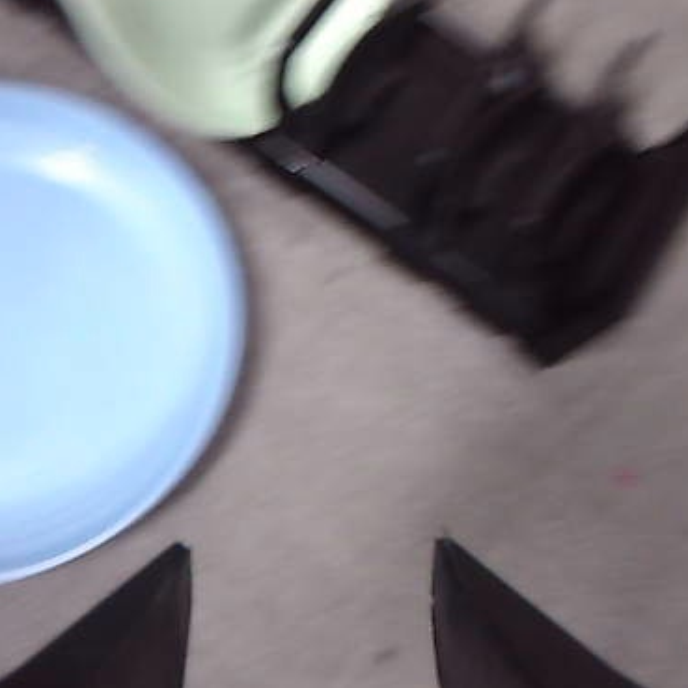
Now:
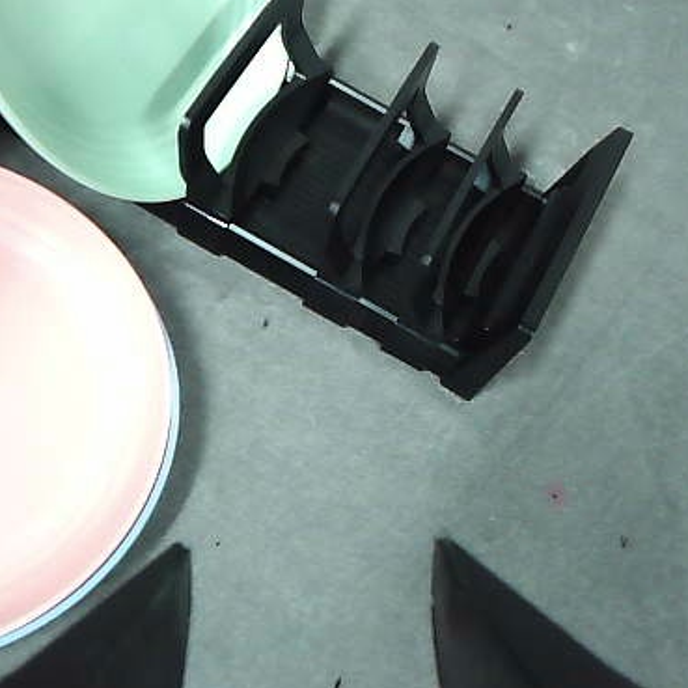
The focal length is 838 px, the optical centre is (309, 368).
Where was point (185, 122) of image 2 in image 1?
[273, 49]
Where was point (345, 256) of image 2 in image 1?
[428, 209]
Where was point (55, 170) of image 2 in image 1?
[125, 92]
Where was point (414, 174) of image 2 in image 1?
[507, 125]
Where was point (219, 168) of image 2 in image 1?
[303, 104]
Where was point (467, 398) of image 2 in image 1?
[544, 367]
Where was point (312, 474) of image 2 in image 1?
[375, 437]
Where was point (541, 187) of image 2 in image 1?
[642, 143]
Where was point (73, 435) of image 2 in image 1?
[133, 378]
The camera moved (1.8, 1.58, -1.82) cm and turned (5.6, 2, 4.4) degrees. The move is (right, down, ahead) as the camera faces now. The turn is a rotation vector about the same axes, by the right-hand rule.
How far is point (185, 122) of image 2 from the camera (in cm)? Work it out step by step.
Same point in image 1: (273, 49)
Lens distortion: small
Corrected for the turn = (273, 49) rotated by (-5.6, -2, -4.4) degrees = (225, 144)
Disparity in x = 225 − 185 = 40 px
Pixels from centre = 225 − 309 = -84 px
Depth = (focal length × move right − pixels from centre × move ahead) / disparity = (838 × 1.8 − (-84) × (-1.82)) / 40 = (1508.4 − 152.88) / 40 = 1355.52 / 40 = 33.9 cm
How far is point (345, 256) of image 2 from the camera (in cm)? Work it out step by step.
Same point in image 1: (428, 209)
Lens distortion: small
Corrected for the turn = (428, 209) rotated by (-5.6, -2, -4.4) degrees = (388, 286)
Disparity in x = 388 − 345 = 43 px
Pixels from centre = 388 − 309 = 79 px
Depth = (focal length × move right − pixels from centre × move ahead) / disparity = (838 × 1.8 − 79 × (-1.82)) / 43 = (1508.4 − (-143.78)) / 43 = 1652.18 / 43 = 38.4 cm
